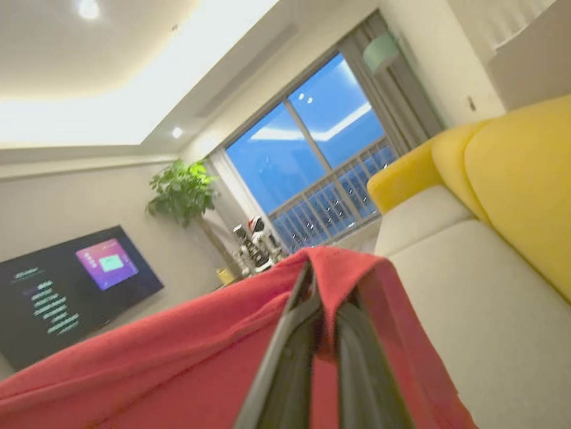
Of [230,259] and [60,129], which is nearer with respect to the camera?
[60,129]

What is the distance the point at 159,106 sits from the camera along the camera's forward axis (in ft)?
9.883

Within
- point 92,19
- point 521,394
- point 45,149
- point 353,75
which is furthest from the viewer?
point 353,75

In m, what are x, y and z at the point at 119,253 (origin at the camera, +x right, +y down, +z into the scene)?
(-1.433, 0.341, 2.739)

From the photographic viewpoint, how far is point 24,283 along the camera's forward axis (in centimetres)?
214.5

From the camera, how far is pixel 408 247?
1.346 metres

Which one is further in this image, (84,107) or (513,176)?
(84,107)

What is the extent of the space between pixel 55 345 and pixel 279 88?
2988 millimetres

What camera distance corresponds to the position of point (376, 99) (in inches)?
118.59

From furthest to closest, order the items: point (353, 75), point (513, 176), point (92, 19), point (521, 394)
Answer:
point (353, 75), point (92, 19), point (513, 176), point (521, 394)

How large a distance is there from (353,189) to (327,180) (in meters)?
0.337

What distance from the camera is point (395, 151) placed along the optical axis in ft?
9.981

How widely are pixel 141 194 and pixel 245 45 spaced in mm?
1846

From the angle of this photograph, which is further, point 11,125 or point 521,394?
point 11,125

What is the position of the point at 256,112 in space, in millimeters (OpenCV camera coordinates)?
(-336, -1197, 3536)

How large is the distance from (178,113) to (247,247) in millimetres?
1656

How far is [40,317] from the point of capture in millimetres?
2109

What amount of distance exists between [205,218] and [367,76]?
94.22 inches

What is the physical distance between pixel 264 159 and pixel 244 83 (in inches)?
36.18

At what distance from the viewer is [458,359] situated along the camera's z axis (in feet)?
1.900

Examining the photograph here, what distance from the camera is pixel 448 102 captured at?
7.383 ft

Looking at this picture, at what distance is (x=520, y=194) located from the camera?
2.032 feet

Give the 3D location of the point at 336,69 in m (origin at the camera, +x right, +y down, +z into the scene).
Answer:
(0.579, -1.623, 3.240)
